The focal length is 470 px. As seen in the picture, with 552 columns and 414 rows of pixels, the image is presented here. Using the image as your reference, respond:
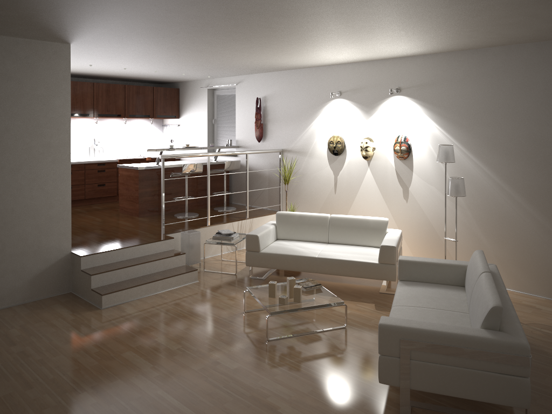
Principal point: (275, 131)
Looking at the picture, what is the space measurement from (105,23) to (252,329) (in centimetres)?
310

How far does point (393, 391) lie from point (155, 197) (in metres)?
5.13

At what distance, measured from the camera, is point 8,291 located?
489cm

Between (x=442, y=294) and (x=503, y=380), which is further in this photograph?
(x=442, y=294)

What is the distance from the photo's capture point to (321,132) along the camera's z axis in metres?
7.29

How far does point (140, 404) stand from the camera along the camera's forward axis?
318 cm

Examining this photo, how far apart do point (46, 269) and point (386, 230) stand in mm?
3937

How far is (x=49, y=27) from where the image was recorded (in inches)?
175

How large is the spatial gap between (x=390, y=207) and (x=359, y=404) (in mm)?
3523

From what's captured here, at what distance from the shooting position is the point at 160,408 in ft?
10.3

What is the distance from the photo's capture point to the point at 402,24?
4.29 m

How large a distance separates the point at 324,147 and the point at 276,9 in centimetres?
377

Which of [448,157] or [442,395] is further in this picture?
[448,157]

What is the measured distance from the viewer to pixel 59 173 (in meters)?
5.25

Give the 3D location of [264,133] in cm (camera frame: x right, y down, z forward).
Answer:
(-19, 4, 815)

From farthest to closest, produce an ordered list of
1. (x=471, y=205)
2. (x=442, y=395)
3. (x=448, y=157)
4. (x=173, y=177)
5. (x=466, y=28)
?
1. (x=173, y=177)
2. (x=471, y=205)
3. (x=448, y=157)
4. (x=466, y=28)
5. (x=442, y=395)

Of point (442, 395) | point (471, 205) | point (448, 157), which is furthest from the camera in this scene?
point (471, 205)

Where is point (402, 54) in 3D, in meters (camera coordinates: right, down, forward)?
(1.62, -0.99, 6.05)

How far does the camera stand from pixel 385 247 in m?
5.15

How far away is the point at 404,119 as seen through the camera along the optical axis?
6303mm

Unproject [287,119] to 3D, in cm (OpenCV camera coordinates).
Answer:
(18, -20, 779)

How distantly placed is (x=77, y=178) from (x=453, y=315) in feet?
22.4

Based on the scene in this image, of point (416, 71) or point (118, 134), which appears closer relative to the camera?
point (416, 71)
